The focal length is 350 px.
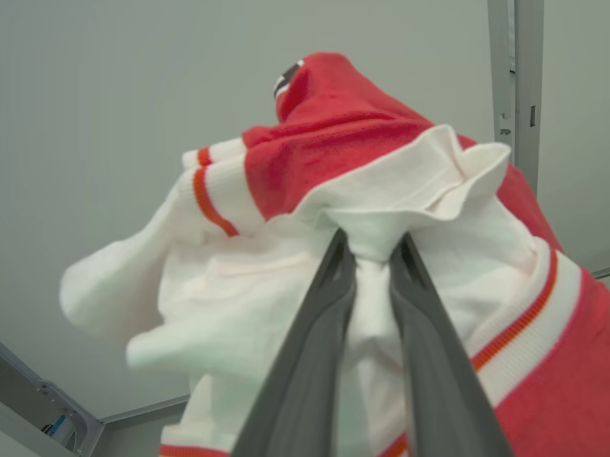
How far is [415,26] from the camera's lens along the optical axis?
0.451m

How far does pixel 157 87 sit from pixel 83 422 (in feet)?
2.595

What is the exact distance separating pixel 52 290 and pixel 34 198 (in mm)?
189

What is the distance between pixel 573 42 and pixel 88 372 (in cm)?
109.5

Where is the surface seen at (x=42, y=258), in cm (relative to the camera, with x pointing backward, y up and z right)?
(-66.5, -5.2, -44.9)

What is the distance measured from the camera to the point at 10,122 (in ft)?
1.786

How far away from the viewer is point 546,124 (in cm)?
50.5

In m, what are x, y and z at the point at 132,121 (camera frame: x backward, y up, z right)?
(-0.537, 0.154, -0.244)

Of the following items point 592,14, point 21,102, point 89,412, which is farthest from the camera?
point 89,412

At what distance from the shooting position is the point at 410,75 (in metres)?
0.482

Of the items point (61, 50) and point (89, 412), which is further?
point (89, 412)

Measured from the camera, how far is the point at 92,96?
1.711 feet

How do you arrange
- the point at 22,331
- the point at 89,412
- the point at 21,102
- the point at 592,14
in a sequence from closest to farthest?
the point at 592,14 → the point at 21,102 → the point at 22,331 → the point at 89,412

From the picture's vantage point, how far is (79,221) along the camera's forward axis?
0.624 m

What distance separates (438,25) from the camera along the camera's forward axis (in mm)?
448

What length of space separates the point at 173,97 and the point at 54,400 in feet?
2.407

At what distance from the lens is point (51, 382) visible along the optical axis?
2.754ft

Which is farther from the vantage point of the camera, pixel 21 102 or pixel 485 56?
pixel 21 102

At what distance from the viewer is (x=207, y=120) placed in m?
0.530

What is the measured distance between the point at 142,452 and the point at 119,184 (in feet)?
2.081

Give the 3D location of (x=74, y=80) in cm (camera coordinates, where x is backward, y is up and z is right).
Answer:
(-51.1, 20.2, -31.1)

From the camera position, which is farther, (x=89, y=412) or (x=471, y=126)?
(x=89, y=412)

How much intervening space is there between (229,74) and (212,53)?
1.26 inches
